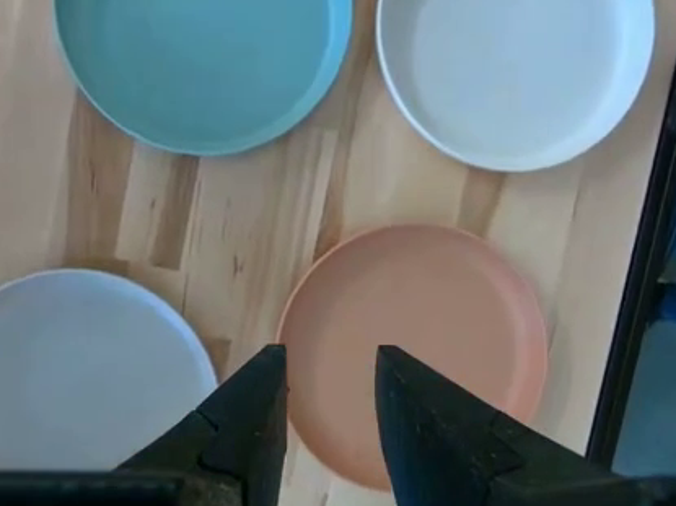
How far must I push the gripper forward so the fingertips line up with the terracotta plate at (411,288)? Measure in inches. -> 9.8
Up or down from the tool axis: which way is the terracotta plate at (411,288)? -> down
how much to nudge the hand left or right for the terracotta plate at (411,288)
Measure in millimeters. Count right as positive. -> 74
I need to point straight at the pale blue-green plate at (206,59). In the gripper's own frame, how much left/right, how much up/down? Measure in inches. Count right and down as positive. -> -2.6, -2.9
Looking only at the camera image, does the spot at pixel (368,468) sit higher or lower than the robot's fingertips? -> lower
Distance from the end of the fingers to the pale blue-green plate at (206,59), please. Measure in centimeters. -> 29.8
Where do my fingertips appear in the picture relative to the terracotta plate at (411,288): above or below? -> below
